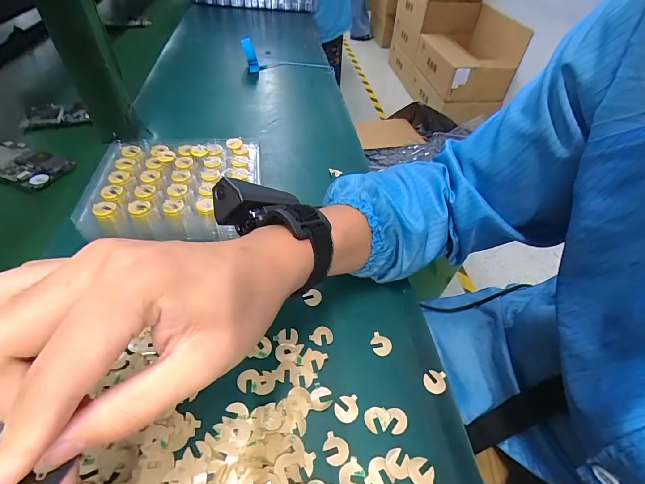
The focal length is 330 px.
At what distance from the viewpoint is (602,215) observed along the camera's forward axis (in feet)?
0.738

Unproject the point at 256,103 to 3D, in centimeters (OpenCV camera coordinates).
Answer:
(-11.2, -23.3, 55.3)

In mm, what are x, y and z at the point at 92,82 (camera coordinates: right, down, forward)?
(-270, -187, 385)

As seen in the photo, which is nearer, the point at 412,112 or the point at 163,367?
the point at 163,367

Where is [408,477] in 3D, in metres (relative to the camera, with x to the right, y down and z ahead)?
(0.057, 0.157, 0.219)

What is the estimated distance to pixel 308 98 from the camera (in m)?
0.656

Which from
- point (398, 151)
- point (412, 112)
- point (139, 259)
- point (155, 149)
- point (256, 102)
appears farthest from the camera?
point (412, 112)

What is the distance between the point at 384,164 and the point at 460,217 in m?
0.418

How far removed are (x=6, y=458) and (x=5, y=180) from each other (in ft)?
1.404

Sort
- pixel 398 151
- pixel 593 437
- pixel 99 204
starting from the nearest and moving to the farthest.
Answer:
pixel 593 437 < pixel 99 204 < pixel 398 151

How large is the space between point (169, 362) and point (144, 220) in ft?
0.706

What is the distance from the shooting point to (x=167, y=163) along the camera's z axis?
36.8 cm

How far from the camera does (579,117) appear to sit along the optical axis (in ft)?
0.720

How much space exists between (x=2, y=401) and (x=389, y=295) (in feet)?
0.886

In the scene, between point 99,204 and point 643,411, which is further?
point 99,204

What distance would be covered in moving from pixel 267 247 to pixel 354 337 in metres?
0.129

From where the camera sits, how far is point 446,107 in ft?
6.736

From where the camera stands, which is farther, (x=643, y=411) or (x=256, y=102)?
(x=256, y=102)

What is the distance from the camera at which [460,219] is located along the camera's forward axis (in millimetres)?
318

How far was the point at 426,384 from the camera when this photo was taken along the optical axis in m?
0.263

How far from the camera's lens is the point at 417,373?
0.266m

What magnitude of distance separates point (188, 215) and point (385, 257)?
19.6cm

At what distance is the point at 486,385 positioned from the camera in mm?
422
